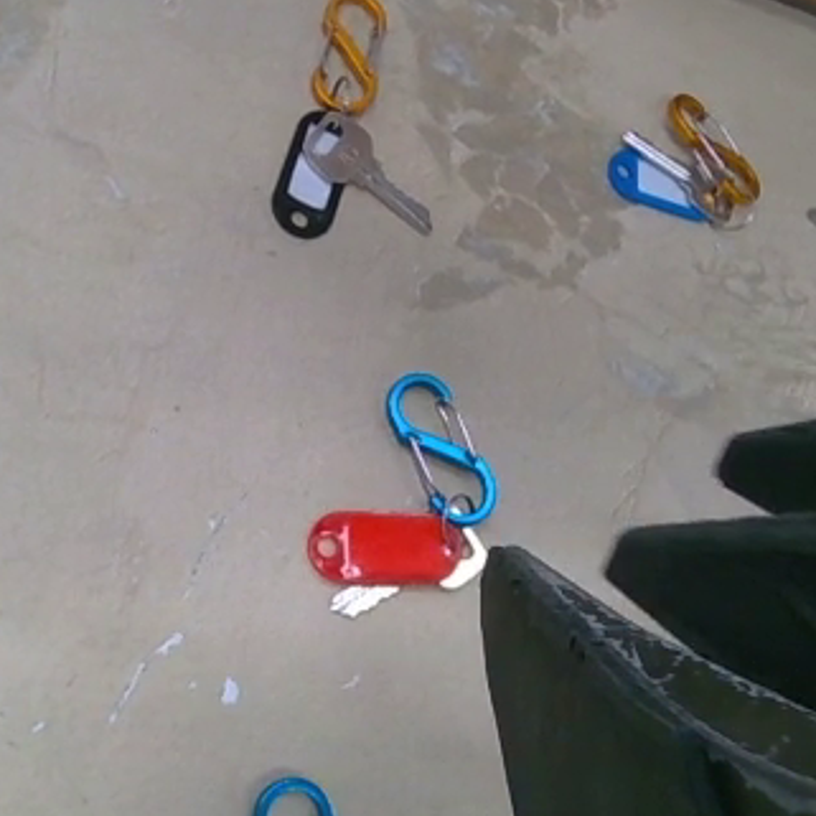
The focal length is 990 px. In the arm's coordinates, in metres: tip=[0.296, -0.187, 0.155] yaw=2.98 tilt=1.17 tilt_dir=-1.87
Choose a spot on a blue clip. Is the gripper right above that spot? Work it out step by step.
Blue clip: pixel (428, 446)
Spot straight below the gripper: (94, 643)
Offset right in the picture ≈ 0.101 m
Offset up in the picture ≈ 0.063 m
Picture right, in the arm's axes = (cos(yaw), sin(yaw)) = (cos(2.98), sin(2.98)) = (-0.987, 0.161)
Picture up, in the arm's axes = (-sin(yaw), cos(yaw)) = (-0.161, -0.987)
Move = offset right · picture right + offset up · picture up = 0.101 · (-0.987, 0.161) + 0.063 · (-0.161, -0.987) = (-0.110, -0.046) m
Goal = tip + move = (0.296, -0.187) + (-0.110, -0.046) = (0.186, -0.233) m
Length of the move = √((-0.110)² + (-0.046)²) = 0.119 m
Lined up (within 0.02 m)? 0.119 ≥ 0.02, so no
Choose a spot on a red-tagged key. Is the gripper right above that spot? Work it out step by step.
Red-tagged key: pixel (354, 547)
Spot straight below the gripper: (94, 643)
Offset right in the picture ≈ 0.075 m
Offset up in the picture ≈ 0.029 m
Picture right, in the arm's axes = (cos(yaw), sin(yaw)) = (cos(2.98), sin(2.98)) = (-0.987, 0.161)
Picture up, in the arm's axes = (-sin(yaw), cos(yaw)) = (-0.161, -0.987)
Move = offset right · picture right + offset up · picture up = 0.075 · (-0.987, 0.161) + 0.029 · (-0.161, -0.987) = (-0.079, -0.017) m
Goal = tip + move = (0.296, -0.187) + (-0.079, -0.017) = (0.217, -0.204) m
Length of the move = √((-0.079)² + (-0.017)²) = 0.081 m
Lined up (within 0.02 m)? 0.081 ≥ 0.02, so no
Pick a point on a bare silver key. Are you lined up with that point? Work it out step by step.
Bare silver key: pixel (349, 161)
Spot straight below the gripper: (94, 643)
Offset right in the picture ≈ 0.076 m
Offset up in the picture ≈ 0.161 m
Picture right, in the arm's axes = (cos(yaw), sin(yaw)) = (cos(2.98), sin(2.98)) = (-0.987, 0.161)
Picture up, in the arm's axes = (-sin(yaw), cos(yaw)) = (-0.161, -0.987)
Move = offset right · picture right + offset up · picture up = 0.076 · (-0.987, 0.161) + 0.161 · (-0.161, -0.987) = (-0.101, -0.147) m
Goal = tip + move = (0.296, -0.187) + (-0.101, -0.147) = (0.195, -0.334) m
Length of the move = √((-0.101)² + (-0.147)²) = 0.178 m
Lined up (within 0.02 m)? 0.178 ≥ 0.02, so no
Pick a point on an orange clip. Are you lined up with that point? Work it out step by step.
Orange clip: pixel (359, 59)
Spot straight below the gripper: (94, 643)
Offset right in the picture ≈ 0.080 m
Offset up in the picture ≈ 0.200 m
Picture right, in the arm's axes = (cos(yaw), sin(yaw)) = (cos(2.98), sin(2.98)) = (-0.987, 0.161)
Picture up, in the arm's axes = (-sin(yaw), cos(yaw)) = (-0.161, -0.987)
Move = offset right · picture right + offset up · picture up = 0.080 · (-0.987, 0.161) + 0.200 · (-0.161, -0.987) = (-0.111, -0.185) m
Goal = tip + move = (0.296, -0.187) + (-0.111, -0.185) = (0.185, -0.372) m
Length of the move = √((-0.111)² + (-0.185)²) = 0.216 m
Lined up (within 0.02 m)? 0.216 ≥ 0.02, so no
